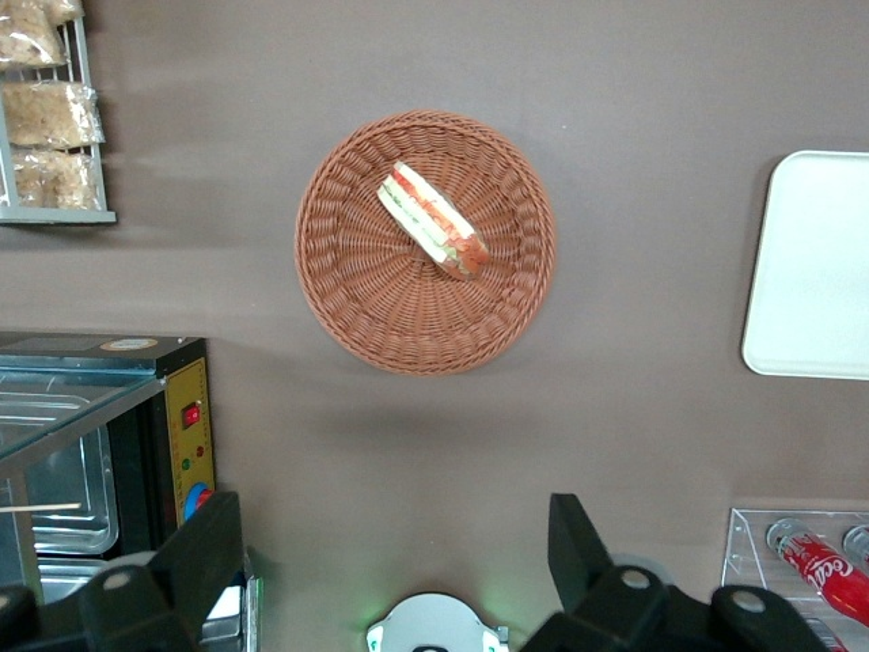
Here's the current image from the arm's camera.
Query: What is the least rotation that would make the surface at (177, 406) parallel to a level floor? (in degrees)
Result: 90
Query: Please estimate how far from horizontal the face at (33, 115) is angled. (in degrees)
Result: 2
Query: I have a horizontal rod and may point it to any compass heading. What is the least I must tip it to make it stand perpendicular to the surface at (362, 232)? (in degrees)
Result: 89
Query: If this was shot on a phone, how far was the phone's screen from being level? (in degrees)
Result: 12
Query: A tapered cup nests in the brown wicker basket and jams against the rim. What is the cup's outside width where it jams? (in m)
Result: 0.27
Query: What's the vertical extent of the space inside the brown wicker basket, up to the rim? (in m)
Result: 0.04
